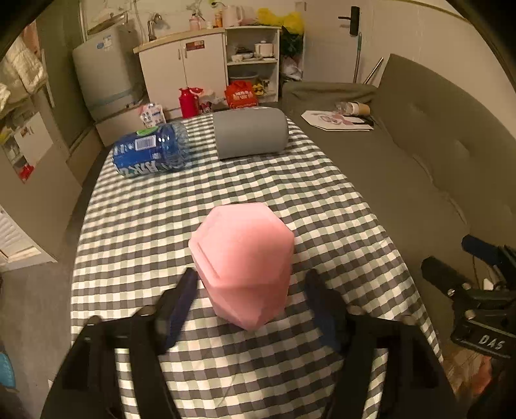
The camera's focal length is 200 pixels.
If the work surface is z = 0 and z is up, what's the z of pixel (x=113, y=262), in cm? 0.0 cm.
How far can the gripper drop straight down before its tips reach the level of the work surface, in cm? 5.0 cm.
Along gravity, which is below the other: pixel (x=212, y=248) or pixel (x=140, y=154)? Pixel (x=140, y=154).
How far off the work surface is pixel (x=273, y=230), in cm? 9.3 cm.
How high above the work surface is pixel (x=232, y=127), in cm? 5.6 cm.
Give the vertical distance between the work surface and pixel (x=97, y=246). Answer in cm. 0.0 cm.
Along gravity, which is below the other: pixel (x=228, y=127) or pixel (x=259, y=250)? Pixel (x=228, y=127).
